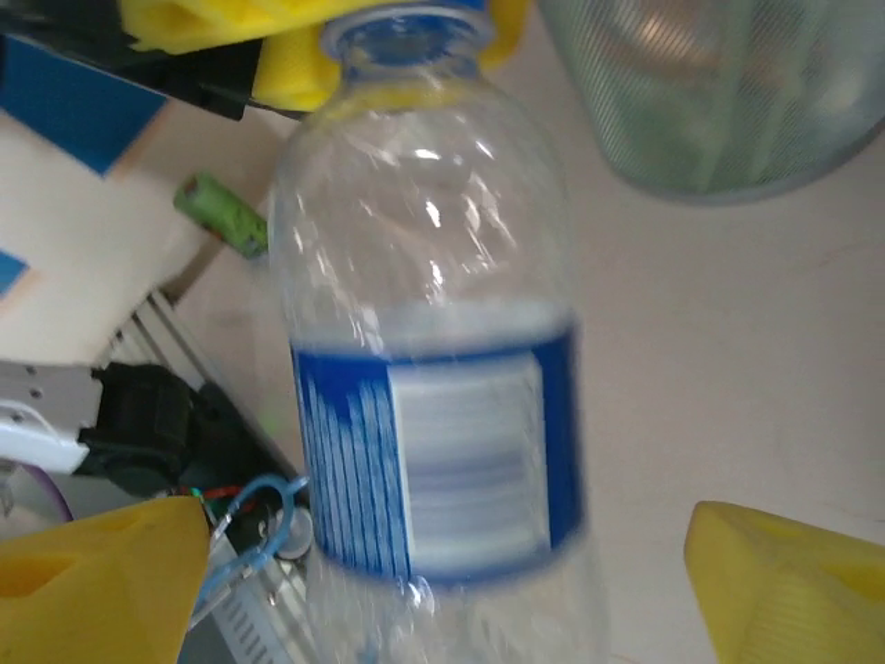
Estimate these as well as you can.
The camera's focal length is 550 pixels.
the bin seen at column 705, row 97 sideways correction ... 5.8 inches to the right
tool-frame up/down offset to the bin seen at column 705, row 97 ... 2.1 inches up
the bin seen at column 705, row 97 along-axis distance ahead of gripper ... 10.4 inches
